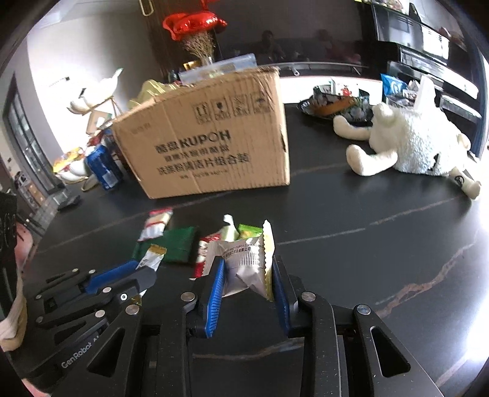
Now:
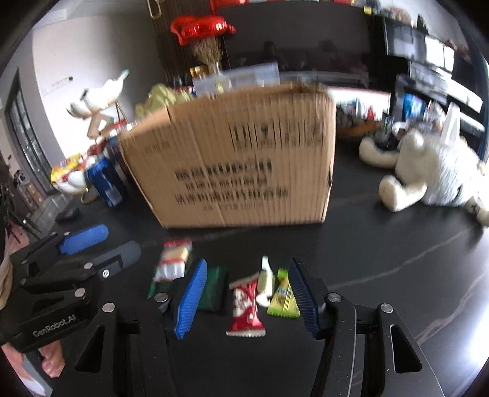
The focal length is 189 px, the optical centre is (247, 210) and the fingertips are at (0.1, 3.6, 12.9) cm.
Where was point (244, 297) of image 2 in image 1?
[207, 246]
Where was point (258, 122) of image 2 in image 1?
[213, 98]
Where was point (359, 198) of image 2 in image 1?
[332, 166]
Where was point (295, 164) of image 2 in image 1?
[249, 131]
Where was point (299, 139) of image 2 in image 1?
[248, 109]
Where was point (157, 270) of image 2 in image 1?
[141, 233]
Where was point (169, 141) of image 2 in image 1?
[149, 121]
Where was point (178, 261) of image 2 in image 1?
[159, 223]
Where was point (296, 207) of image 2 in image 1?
[258, 170]
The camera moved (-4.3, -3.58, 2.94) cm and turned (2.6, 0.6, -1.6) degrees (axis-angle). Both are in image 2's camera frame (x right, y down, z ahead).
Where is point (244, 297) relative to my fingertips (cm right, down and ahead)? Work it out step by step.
In image 1: (207, 246)
Lens distortion: too large to triangulate
Depth by eye ≈ 16.4 cm
Right of the camera ≈ -0.3 cm
Down from the camera ≈ 8.1 cm
From the fingertips = (right, down, depth) - fingertips = (-0.3, 8.1, 16.4) - (0.1, 3.6, 12.9) = (-0.4, 4.5, 3.5) cm
Is that point where the fingertips would close? no
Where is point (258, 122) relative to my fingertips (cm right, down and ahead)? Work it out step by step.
In image 1: (213, 98)
Lens distortion: too large to triangulate
Depth by eye ≈ 14.6 cm
Right of the camera ≈ 0.9 cm
Down from the camera ≈ -7.4 cm
From the fingertips = (right, down, depth) - fingertips = (0.9, -7.4, 14.6) - (0.1, 3.6, 12.9) = (0.8, -11.0, 1.7) cm
Is that point where the fingertips would close? no
